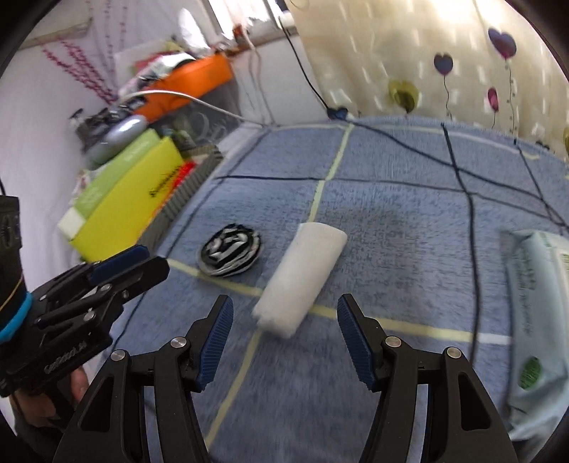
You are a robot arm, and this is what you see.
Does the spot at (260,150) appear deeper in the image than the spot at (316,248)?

yes

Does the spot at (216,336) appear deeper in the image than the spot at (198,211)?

no

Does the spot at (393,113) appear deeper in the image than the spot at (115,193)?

yes

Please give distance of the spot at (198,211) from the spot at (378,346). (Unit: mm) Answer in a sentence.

The spot at (198,211) and the spot at (378,346) are 279 mm apart.

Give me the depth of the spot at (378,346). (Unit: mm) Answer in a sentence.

The spot at (378,346) has a depth from the camera of 71 mm.

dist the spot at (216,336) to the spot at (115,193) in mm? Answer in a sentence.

The 3D distance between the spot at (216,336) and the spot at (115,193) comes to 335 mm.

